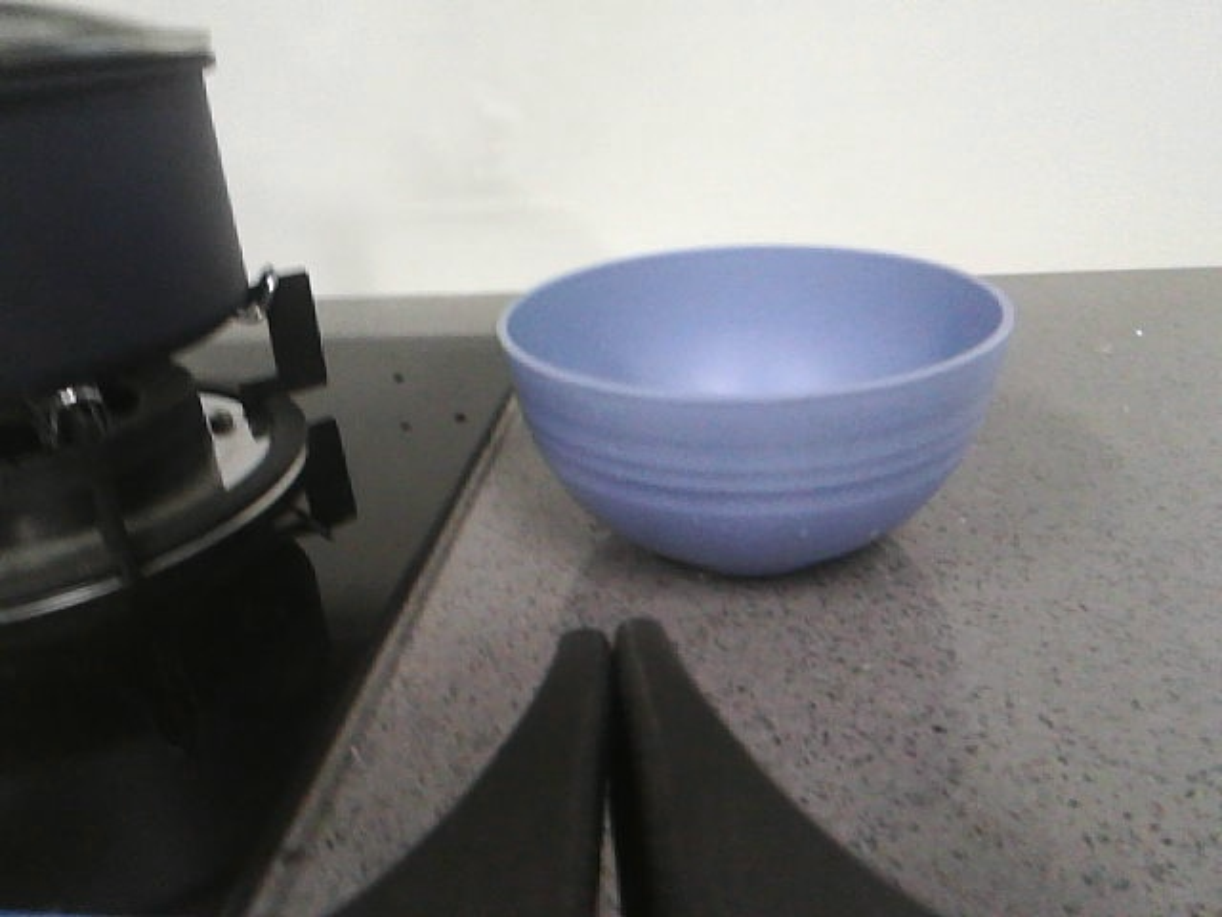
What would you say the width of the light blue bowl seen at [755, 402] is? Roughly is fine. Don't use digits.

Five inches

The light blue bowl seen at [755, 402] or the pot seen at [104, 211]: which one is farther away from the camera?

The pot

